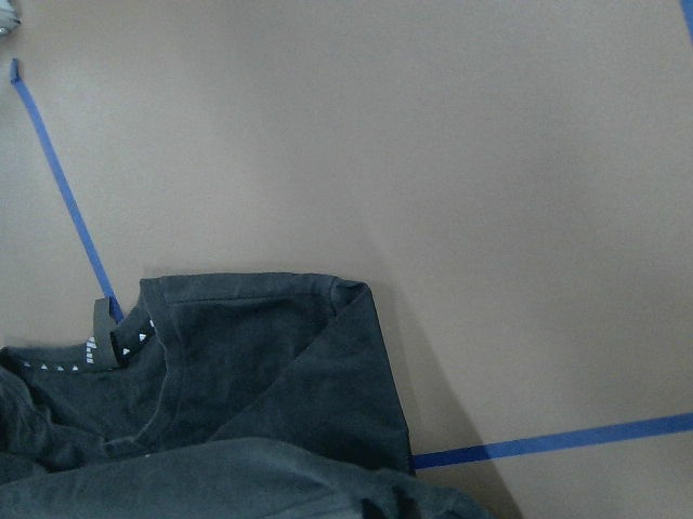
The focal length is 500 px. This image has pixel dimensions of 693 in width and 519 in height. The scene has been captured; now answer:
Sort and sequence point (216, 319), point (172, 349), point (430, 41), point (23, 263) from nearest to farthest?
point (430, 41) < point (216, 319) < point (172, 349) < point (23, 263)

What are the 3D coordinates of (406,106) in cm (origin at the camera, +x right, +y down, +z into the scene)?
(3.2, -8.4, 27.6)

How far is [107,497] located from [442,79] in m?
0.31

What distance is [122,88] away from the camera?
0.34m

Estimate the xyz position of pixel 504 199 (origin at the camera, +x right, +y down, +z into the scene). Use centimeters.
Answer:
(8.4, -3.1, 26.8)

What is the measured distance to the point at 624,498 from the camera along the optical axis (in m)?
0.28

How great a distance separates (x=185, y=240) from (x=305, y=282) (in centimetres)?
9.7

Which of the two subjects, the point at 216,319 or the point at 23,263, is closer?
the point at 216,319

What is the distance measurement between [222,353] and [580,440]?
0.760ft

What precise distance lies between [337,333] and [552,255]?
13.2 centimetres

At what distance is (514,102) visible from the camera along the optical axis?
25.6cm

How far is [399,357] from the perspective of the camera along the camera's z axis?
307mm

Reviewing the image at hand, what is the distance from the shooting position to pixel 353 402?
1.035 ft

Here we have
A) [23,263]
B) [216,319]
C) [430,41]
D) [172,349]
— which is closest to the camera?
[430,41]

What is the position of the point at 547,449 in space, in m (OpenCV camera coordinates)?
(0.114, 0.110, 0.286)

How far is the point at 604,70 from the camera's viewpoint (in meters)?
0.24

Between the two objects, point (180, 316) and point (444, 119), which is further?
point (180, 316)

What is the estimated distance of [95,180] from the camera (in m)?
0.36

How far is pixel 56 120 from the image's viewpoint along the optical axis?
36.6 cm

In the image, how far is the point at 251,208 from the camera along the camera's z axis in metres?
0.32

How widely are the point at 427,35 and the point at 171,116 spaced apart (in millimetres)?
173

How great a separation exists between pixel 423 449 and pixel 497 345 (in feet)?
0.28
